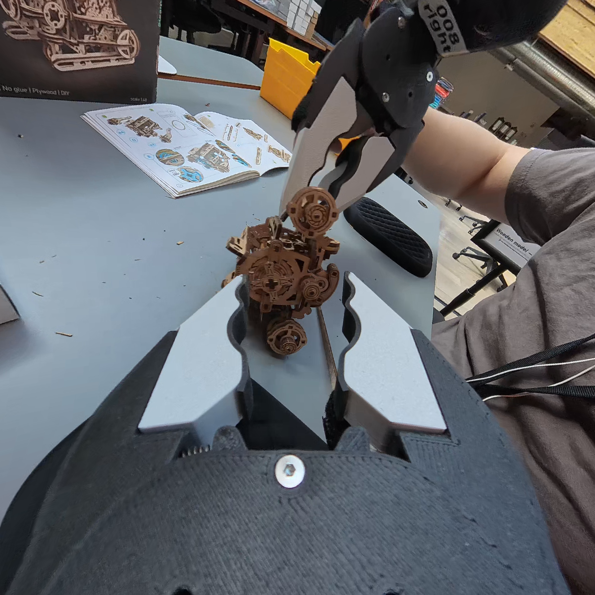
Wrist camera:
How far does the wooden model at pixel column 283, row 273 lie from the point of view of this shot? Reply in plain English.
=> The depth is 16.9 cm.
Is the yellow bin at pixel column 286, row 80 at less than 96 cm from the camera? Yes or no?
=> yes
Is the camera more than 30 cm away from the thin wooden rod at pixel column 327, row 341? Yes or no?
=> no
Which one is farther, camera-wise: the grey table at pixel column 96, row 257 or pixel column 175, row 352? Reply in plain English.
=> The grey table at pixel column 96, row 257 is further.
At what distance from the camera does the open instruction booklet at pixel column 193, row 151 appear? Reply in plain English.
=> The open instruction booklet at pixel column 193, row 151 sits about 31.2 cm away.
Please tell me the depth of pixel column 34, row 134 as seen from the camera. Reply in plain English.
=> I'd estimate 22.9 cm.
Give me the range from the camera to pixel column 28, row 457. Reply in plain English.
=> About 11.7 cm from the camera.
